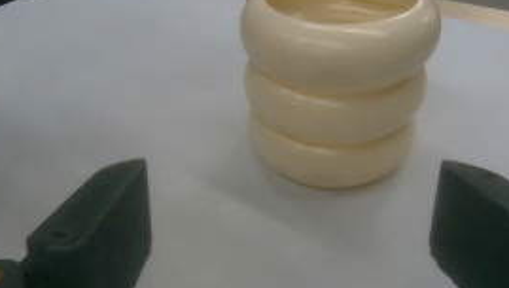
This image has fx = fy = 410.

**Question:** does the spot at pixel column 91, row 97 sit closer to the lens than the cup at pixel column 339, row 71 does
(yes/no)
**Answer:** no

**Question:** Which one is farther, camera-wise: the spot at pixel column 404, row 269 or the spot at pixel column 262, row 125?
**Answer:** spot at pixel column 262, row 125

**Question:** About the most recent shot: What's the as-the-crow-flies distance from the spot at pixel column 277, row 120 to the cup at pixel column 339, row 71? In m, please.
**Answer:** 0.047

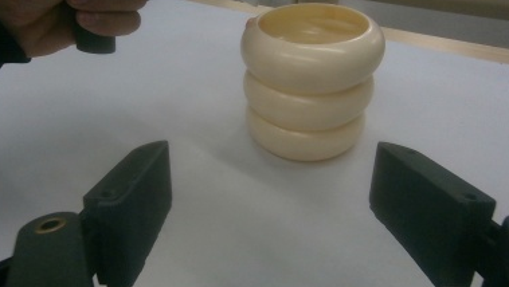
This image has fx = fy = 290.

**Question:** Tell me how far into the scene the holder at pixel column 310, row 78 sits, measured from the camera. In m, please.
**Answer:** 0.187

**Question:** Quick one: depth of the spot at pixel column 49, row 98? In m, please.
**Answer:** 0.328

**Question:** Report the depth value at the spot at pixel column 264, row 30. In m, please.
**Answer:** 0.224

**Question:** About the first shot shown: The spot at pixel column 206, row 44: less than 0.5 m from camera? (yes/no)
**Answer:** yes

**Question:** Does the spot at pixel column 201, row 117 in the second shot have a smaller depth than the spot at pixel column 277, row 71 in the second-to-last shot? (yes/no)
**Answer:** no

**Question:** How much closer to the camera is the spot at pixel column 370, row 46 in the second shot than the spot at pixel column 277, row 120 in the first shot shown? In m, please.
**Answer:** 0.031

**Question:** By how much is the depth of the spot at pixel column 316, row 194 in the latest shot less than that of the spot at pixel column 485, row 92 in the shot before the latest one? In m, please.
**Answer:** 0.092

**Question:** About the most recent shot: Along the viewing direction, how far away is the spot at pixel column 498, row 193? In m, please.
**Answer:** 0.218

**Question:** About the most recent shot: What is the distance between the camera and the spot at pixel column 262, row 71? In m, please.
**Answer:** 0.198

